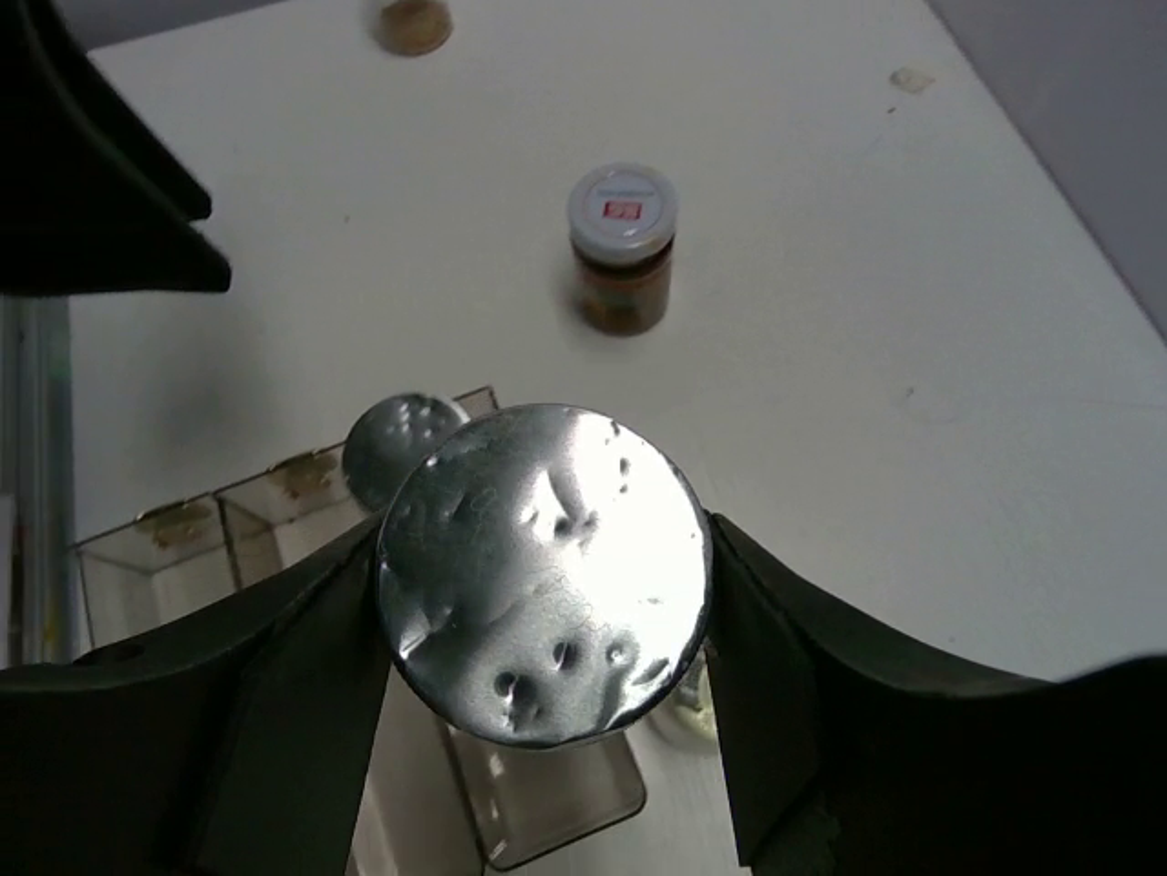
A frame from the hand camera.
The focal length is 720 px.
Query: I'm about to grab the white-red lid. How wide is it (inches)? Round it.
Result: Approx. 2 inches
